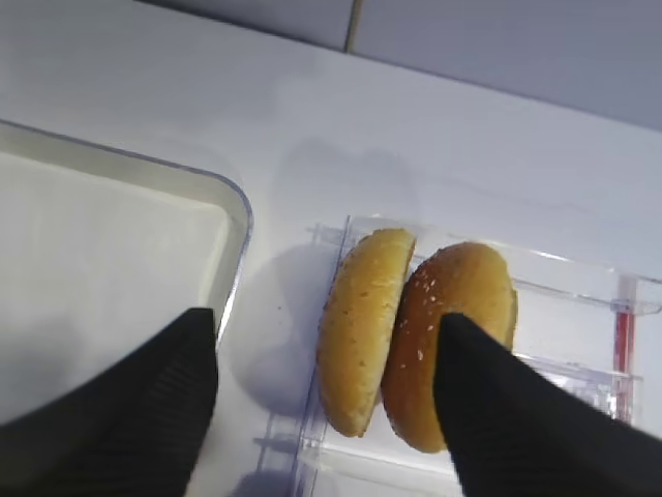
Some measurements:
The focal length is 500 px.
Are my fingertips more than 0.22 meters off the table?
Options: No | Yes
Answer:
No
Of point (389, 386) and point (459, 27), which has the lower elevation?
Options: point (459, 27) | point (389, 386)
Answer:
point (459, 27)
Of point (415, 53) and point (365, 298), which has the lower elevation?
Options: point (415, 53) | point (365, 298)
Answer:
point (415, 53)
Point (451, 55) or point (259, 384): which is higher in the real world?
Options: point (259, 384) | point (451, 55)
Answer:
point (451, 55)
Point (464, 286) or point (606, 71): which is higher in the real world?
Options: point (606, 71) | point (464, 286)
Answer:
point (464, 286)
